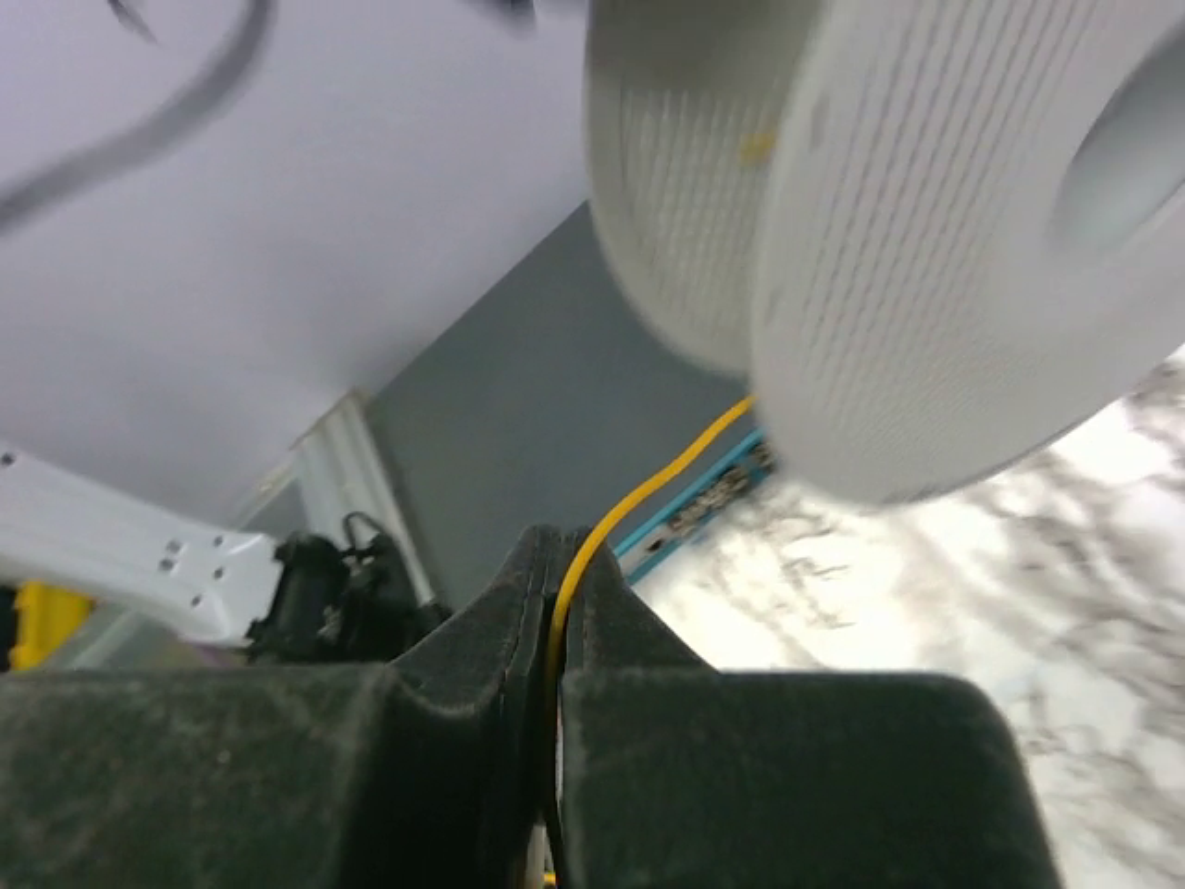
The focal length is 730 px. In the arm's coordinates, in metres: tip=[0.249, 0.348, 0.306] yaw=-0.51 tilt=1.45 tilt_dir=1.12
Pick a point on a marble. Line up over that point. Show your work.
Marble: pixel (1034, 584)
Going straight down, the gripper lands at: (863, 756)
Error right in the image ~ 0.099 m
Error up in the image ~ 0.070 m
Image right, in the arm's axes = (cos(yaw), sin(yaw)) = (cos(-0.51), sin(-0.51)) = (0.873, -0.488)
Image up, in the arm's axes = (-sin(yaw), cos(yaw)) = (0.488, 0.873)
Move = error right * image right + error up * image up = 0.099 * (0.873, -0.488) + 0.070 * (0.488, 0.873) = (0.121, 0.013) m
Target = tip + move = (0.249, 0.348) + (0.121, 0.013) = (0.370, 0.361) m
Distance to move = sqrt(0.121**2 + 0.013**2) = 0.122 m
Lined up before moving (within 0.02 m)? 0.122 >= 0.02, so no
